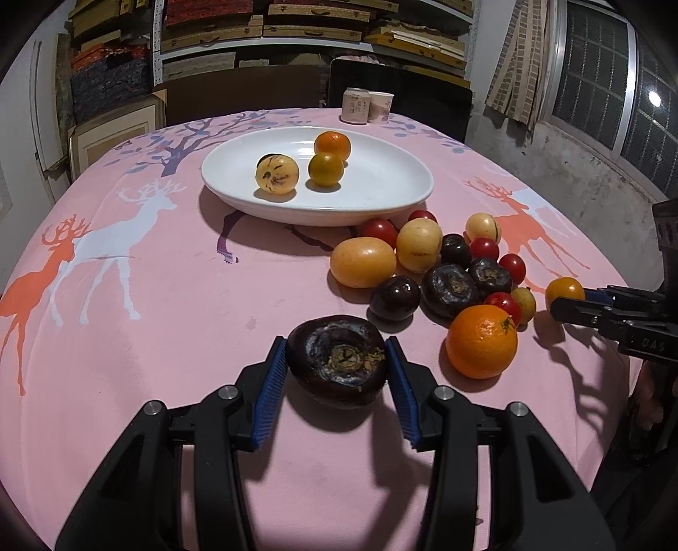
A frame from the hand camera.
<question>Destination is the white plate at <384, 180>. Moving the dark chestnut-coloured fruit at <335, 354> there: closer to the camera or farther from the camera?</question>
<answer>farther</answer>
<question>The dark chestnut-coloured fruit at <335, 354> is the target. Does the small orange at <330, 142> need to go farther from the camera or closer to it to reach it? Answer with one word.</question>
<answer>closer</answer>
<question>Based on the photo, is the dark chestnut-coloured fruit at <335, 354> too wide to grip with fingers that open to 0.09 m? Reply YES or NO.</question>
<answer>NO</answer>
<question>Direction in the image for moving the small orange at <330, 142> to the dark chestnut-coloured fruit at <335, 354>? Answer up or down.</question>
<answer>down</answer>
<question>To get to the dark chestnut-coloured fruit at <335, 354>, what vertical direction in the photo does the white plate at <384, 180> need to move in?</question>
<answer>down</answer>
